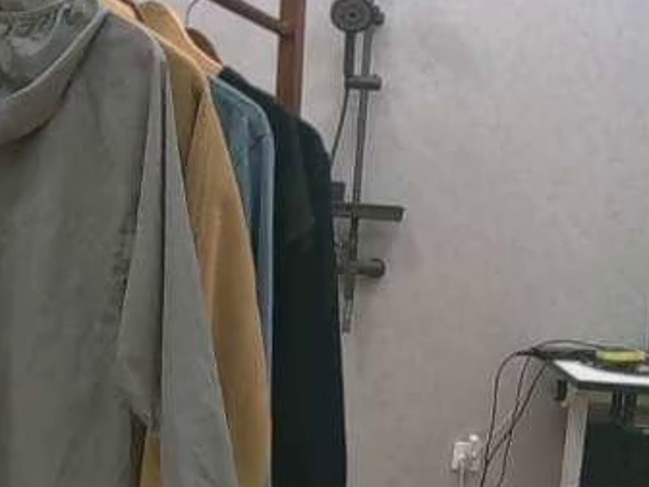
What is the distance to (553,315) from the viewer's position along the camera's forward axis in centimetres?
227.7

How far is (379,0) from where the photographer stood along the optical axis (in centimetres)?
231.3

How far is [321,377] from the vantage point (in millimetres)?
1087

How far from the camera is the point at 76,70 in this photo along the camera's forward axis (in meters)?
0.809

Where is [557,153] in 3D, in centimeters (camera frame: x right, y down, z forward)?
(68.7, -26.1, 227.5)

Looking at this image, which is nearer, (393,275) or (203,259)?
(203,259)

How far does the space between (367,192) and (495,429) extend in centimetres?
81.9

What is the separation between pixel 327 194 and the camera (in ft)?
3.653

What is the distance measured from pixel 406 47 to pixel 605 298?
95.0 cm

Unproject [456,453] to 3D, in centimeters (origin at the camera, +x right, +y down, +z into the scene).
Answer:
(40.6, 64.4, 228.3)

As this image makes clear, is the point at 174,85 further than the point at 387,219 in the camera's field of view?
No

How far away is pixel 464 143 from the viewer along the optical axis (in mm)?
2295

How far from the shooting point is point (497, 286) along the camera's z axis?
228.8cm

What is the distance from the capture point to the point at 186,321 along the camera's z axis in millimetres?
766

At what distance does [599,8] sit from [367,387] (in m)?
1.300

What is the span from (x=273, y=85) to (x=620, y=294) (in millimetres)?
1204

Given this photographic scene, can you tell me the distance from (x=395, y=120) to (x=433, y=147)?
0.457 ft

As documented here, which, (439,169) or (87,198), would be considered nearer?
(87,198)

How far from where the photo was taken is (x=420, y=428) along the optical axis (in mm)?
2306

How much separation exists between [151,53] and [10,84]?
6.05 inches

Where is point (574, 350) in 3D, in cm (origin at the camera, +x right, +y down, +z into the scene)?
(68.2, 29.2, 204.3)
